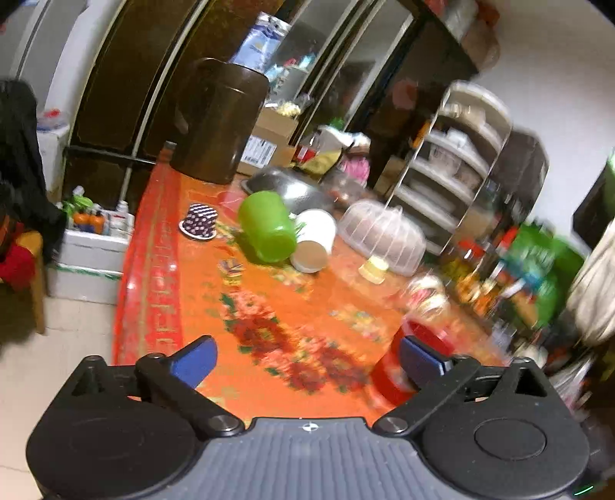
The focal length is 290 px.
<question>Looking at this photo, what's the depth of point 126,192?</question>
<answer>39.6 inches</answer>
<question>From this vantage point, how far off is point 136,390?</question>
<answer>3.2 inches</answer>
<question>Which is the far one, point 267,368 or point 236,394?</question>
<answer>point 267,368</answer>
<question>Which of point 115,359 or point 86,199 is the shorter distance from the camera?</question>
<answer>point 115,359</answer>
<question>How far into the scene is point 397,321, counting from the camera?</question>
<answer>16.1 inches</answer>
